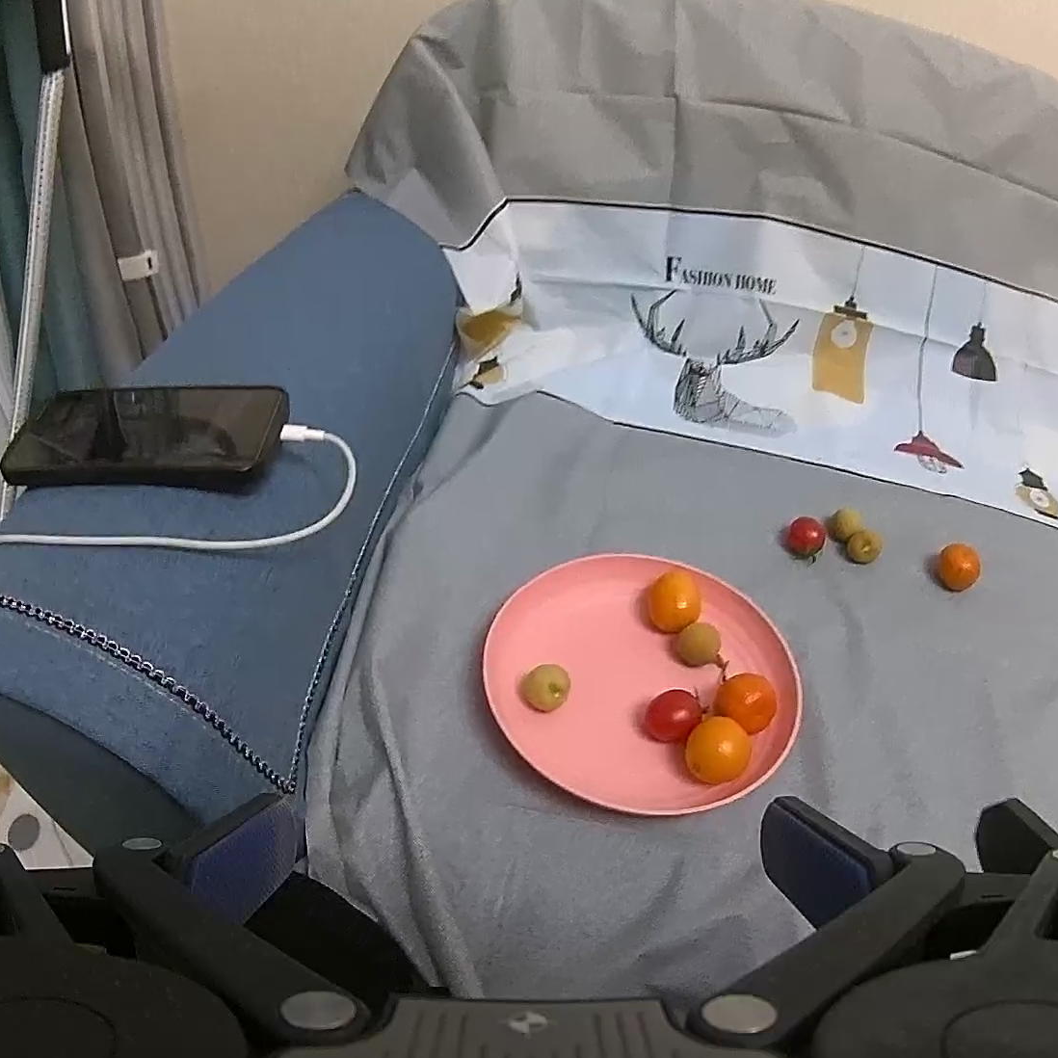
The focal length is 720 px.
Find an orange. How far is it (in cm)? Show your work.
Position in the image: (715, 748)
Opposite edges: (693, 775), (741, 727)
Size in the image = sqrt((741 - 693)^2 + (775 - 727)^2) = 68 px
Actual size ≈ 3.8 cm
Depth = focal length * actual size / size in the image = 720 * 3.8 / 68 = 40.2 cm
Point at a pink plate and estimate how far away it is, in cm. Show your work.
Position in the image: (576, 617)
Opposite edges: (485, 685), (800, 685)
Size in the image = 800 - 485 = 315 px
Actual size ≈ 19.5 cm
Depth = focal length * actual size / size in the image = 720 * 19.5 / 315 = 44.6 cm
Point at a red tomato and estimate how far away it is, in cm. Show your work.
Position in the image: (673, 713)
Opposite edges: (651, 738), (692, 694)
Size in the image = sqrt((692 - 651)^2 + (738 - 694)^2) = 60 px
Actual size ≈ 3.5 cm
Depth = focal length * actual size / size in the image = 720 * 3.5 / 60 = 42.0 cm
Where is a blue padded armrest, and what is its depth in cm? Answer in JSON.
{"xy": [147, 691], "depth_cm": 26.3}
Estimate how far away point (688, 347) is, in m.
0.701
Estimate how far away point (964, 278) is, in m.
0.616
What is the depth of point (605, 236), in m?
0.659
